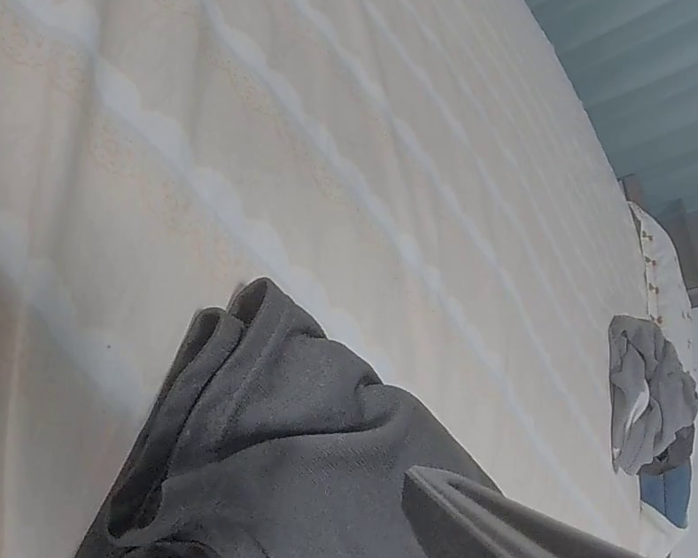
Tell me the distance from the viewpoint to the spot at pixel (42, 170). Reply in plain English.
The spot at pixel (42, 170) is at a depth of 0.116 meters.
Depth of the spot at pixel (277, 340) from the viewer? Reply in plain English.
The scene depth at the spot at pixel (277, 340) is 0.162 meters.
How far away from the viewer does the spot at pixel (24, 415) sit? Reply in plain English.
The spot at pixel (24, 415) has a depth from the camera of 0.101 meters.
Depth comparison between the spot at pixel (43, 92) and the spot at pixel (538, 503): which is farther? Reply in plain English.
Comparing how far the spot at pixel (43, 92) and the spot at pixel (538, 503) are from the camera, the farther is the spot at pixel (538, 503).
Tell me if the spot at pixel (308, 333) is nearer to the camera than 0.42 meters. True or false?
True.
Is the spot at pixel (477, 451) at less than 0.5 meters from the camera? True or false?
True.
